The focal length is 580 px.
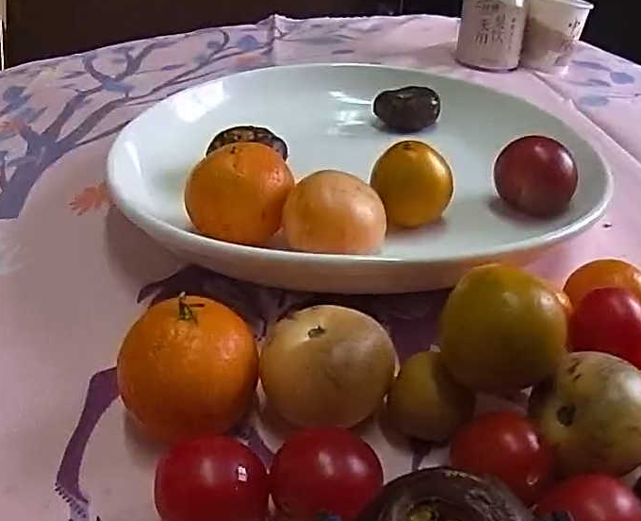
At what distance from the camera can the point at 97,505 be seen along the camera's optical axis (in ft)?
0.509

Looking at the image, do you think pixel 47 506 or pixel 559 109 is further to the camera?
pixel 559 109

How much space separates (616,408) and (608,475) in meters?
0.019

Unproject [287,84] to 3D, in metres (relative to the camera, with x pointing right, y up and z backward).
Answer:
(-0.027, 0.122, -0.391)

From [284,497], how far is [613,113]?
17.83 inches

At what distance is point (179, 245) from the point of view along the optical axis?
213mm

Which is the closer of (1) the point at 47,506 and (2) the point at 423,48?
(1) the point at 47,506

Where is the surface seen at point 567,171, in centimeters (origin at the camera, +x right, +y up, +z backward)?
(11.7, 4.7, -26.3)

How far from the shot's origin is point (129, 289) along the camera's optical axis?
0.244 metres

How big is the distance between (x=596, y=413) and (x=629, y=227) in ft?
0.625

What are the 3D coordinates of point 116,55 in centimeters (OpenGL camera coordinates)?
(-23.2, 23.4, -59.4)

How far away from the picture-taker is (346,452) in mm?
141

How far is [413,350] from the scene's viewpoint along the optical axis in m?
0.209

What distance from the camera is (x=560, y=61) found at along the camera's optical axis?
554 mm

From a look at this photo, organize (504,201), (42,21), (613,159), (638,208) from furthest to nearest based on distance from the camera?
(42,21) > (613,159) > (638,208) > (504,201)

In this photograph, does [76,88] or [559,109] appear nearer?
[559,109]

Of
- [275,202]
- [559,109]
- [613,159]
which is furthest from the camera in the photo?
[559,109]

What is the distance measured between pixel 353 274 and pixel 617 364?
92 mm

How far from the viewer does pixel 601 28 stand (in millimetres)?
1279

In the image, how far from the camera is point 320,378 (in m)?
0.162

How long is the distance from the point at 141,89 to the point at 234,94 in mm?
171

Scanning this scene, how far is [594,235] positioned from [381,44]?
402mm

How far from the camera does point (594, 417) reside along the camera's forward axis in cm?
13.8
